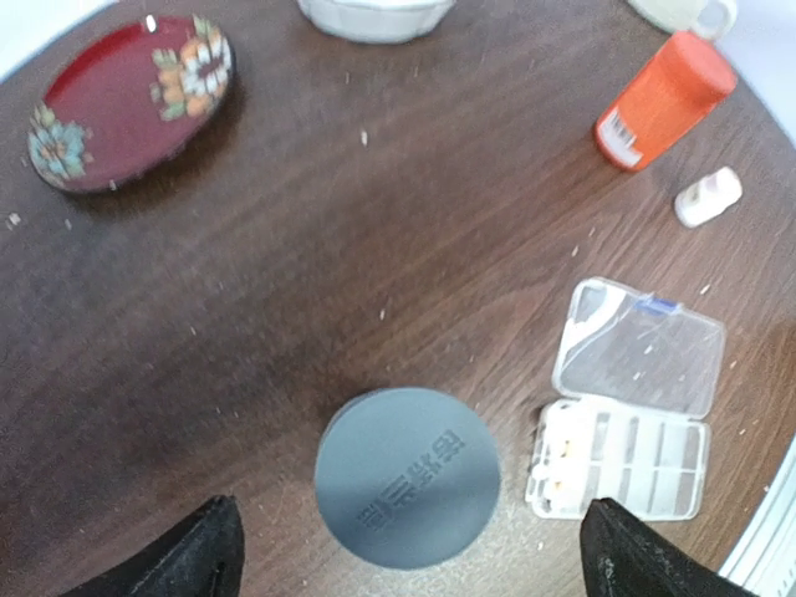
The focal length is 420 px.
If the gripper traveled in a straight line from the camera to each object, which trip would be shorter, the orange bottle at (x=687, y=80) or the grey cap at (x=407, y=467)?
Answer: The grey cap
If one arm comes in from the left edge of the photo and another from the right, which arm is nearer to the orange bottle at (x=687, y=80), left or right?
Answer: Right
From the camera's angle, does the grey cap at (x=407, y=467) head right if it's pushed away from the orange bottle at (x=687, y=80)?
Answer: No
Which side edge, left or right, would the red flowered plate at (x=122, y=108) leave the frame through if it took the shortest horizontal path out?
Answer: Left
